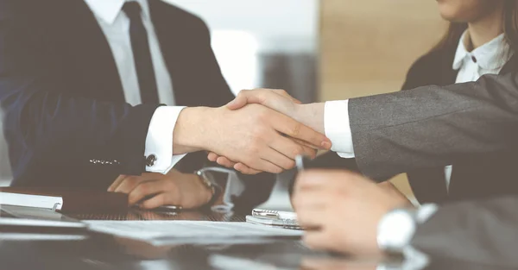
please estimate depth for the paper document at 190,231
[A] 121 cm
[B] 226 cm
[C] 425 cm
A
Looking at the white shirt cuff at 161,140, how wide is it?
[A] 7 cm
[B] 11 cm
A
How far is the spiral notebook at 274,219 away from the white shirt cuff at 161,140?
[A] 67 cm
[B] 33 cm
B
